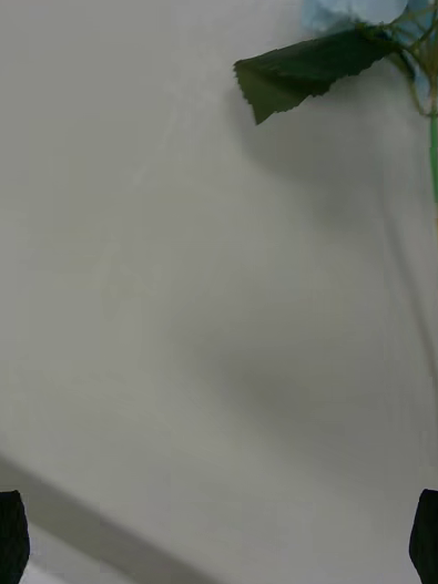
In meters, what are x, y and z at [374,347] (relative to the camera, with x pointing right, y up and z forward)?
(0.091, -0.032, 0.254)

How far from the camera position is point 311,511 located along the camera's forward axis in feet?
0.81

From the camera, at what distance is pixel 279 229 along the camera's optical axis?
252mm

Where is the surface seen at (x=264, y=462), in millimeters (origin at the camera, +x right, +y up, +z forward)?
(26, -97, 247)

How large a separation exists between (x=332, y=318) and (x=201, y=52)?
17.3cm

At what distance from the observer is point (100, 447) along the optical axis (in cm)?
24.0

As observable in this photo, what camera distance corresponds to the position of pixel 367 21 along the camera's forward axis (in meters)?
0.19

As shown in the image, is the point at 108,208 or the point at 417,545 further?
the point at 108,208

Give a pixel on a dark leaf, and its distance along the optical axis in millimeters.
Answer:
(306, 68), 220 millimeters

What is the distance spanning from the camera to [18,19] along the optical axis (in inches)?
9.61

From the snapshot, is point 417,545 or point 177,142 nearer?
point 417,545

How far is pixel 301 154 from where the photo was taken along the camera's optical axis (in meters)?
0.25

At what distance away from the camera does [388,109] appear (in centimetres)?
25.9

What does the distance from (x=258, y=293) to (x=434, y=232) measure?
0.11 m

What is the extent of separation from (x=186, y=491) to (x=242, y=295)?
4.51 inches

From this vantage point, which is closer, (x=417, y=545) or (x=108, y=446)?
(x=417, y=545)

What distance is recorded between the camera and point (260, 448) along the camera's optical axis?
0.25 metres

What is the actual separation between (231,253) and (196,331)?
0.05m
